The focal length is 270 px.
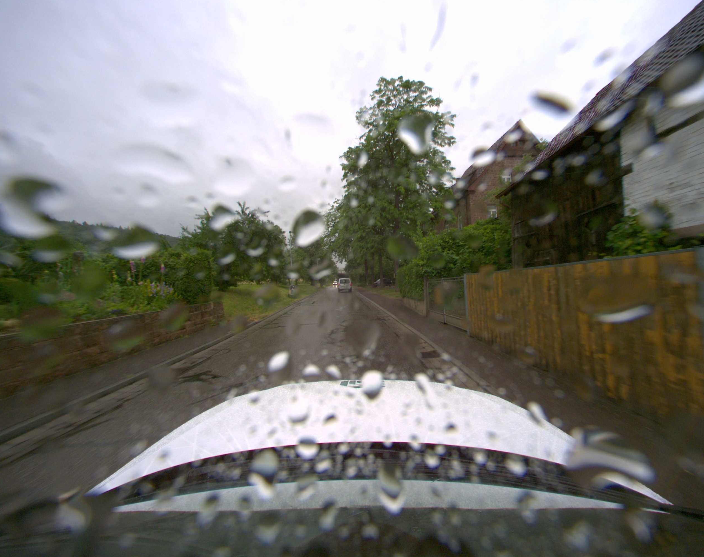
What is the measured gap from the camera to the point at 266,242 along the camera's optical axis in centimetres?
1829

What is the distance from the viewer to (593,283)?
318 centimetres

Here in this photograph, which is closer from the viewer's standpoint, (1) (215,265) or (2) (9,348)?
(2) (9,348)

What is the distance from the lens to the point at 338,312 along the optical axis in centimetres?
1273

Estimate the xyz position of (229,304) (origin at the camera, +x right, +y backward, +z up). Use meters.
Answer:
(-6.42, -14.28, -1.34)

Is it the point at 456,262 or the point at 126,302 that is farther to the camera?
the point at 456,262

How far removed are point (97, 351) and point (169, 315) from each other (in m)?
2.32

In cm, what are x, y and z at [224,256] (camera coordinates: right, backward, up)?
(-846, -1816, 142)

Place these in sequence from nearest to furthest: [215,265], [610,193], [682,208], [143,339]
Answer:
[682,208], [610,193], [143,339], [215,265]

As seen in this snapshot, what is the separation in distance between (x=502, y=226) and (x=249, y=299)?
1458cm

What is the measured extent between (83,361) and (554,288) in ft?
27.0

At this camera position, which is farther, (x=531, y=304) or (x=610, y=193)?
(x=610, y=193)

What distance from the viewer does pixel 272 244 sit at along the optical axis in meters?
18.5

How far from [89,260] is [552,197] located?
47.9 ft

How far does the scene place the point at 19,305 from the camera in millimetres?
5841

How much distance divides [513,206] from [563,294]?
7.29 metres

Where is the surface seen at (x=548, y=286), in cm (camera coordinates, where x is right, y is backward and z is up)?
(291, -390, -11)

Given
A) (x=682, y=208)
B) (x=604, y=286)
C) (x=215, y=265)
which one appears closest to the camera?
(x=604, y=286)

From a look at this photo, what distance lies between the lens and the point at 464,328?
277 inches

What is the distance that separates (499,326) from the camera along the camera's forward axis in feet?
17.2

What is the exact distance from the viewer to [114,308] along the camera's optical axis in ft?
23.4

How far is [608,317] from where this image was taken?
3004 mm

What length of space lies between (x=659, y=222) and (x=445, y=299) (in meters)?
6.18
